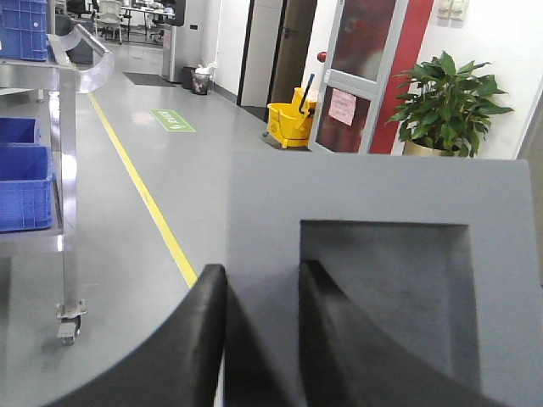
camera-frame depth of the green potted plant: 7.6 feet
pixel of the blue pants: Not visible
